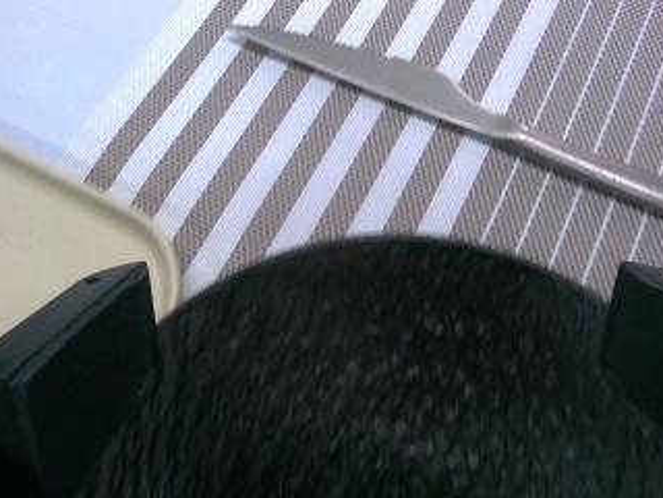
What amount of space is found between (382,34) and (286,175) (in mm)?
78

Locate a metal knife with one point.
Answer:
(506, 125)

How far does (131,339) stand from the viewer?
0.08 m

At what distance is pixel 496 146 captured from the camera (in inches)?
6.95

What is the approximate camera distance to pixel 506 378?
0.14 m

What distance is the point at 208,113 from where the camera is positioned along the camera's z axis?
18.4 centimetres

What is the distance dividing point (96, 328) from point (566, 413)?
0.418 feet

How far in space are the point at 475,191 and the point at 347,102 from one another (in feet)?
0.21

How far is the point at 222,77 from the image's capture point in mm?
189

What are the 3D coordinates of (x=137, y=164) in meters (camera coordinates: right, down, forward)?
(-0.076, -0.033, 0.177)

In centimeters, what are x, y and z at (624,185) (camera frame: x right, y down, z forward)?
(11.0, -2.4, 16.7)

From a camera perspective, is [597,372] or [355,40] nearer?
[597,372]

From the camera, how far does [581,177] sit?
6.70 inches

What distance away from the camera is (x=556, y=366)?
0.13m

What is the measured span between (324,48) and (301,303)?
0.371 feet

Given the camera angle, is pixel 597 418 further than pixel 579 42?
No

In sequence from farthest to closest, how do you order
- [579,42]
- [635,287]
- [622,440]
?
1. [579,42]
2. [622,440]
3. [635,287]

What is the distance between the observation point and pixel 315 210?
0.17 meters
